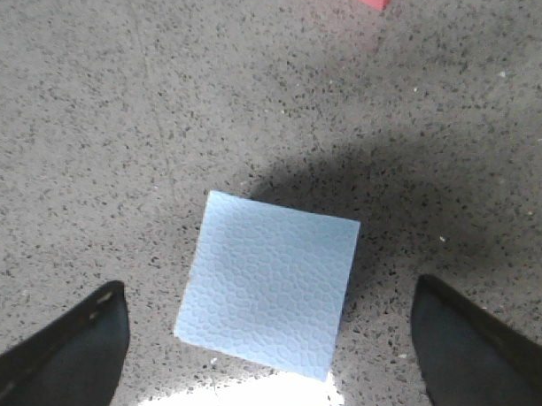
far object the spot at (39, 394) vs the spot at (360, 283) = the spot at (360, 283)
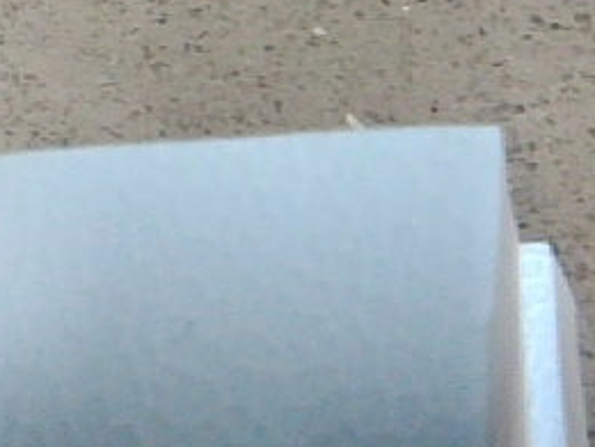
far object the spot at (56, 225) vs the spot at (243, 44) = the spot at (243, 44)
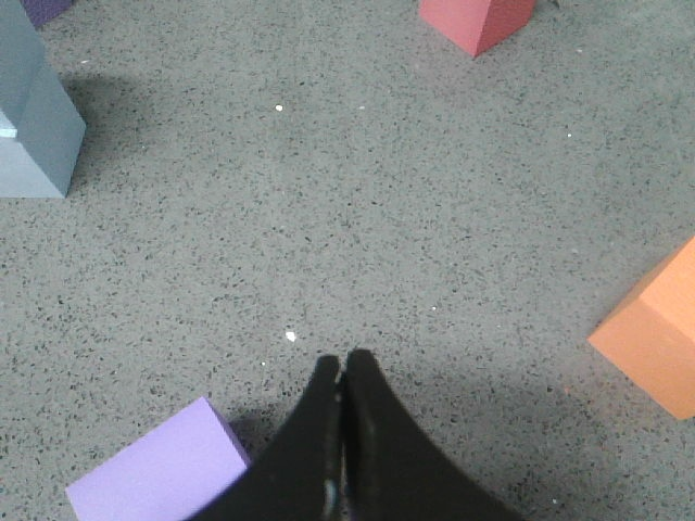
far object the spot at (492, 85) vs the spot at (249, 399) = the spot at (492, 85)
